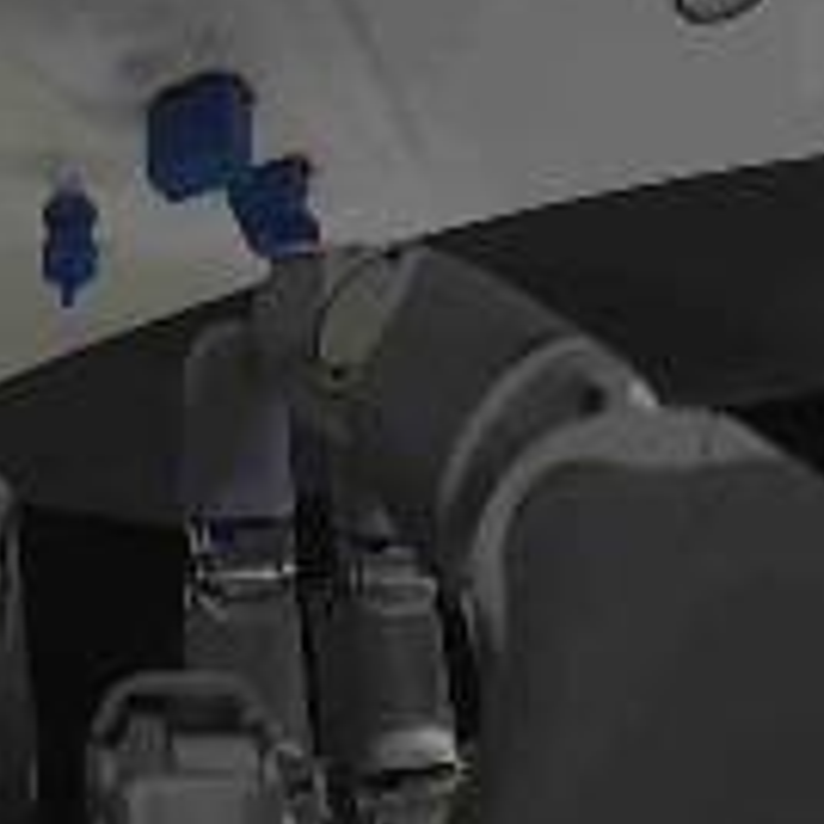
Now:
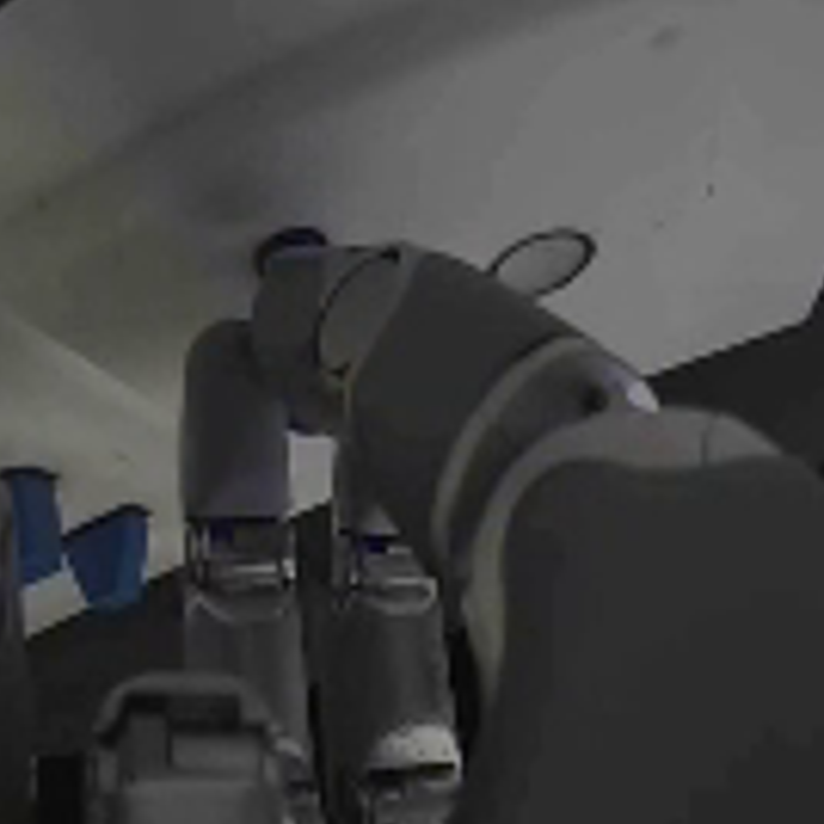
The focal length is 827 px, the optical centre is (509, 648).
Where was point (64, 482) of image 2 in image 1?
[261, 107]
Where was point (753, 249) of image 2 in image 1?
out of view
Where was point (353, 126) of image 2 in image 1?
out of view
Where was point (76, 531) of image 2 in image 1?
[244, 175]
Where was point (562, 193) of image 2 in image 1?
out of view
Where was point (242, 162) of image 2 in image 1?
out of view
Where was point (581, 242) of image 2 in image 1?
out of view
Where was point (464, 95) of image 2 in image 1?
out of view
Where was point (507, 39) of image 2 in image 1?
out of view
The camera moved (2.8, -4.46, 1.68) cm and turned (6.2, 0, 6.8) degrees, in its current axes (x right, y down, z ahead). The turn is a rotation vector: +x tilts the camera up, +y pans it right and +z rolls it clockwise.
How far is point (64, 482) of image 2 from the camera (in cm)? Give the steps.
Match in image 1: (261, 107)
Lens distortion: too large to triangulate
Estimated depth ≈ 16.6 cm
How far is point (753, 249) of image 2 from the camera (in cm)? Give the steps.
Match in image 1: out of view, so can't triangulate
Estimated depth ≈ 19.0 cm
